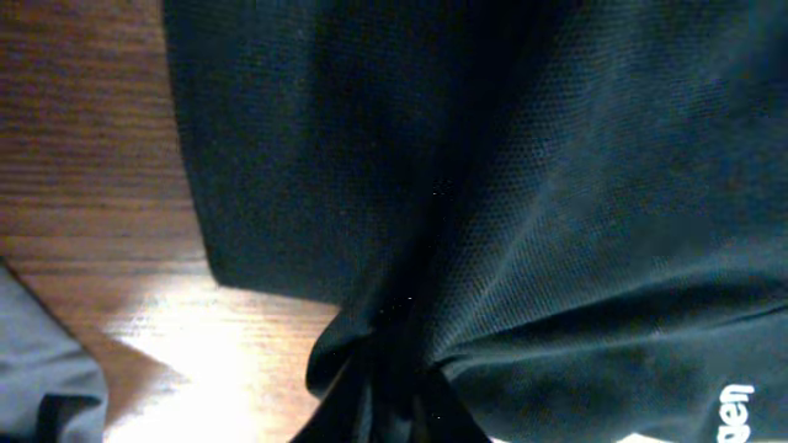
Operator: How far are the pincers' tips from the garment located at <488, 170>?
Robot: 2.0 inches
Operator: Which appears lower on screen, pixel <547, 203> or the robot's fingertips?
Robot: the robot's fingertips
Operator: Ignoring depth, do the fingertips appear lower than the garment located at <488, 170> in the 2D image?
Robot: yes
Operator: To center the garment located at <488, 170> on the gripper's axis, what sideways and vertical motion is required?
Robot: right 0.8 inches, up 1.7 inches
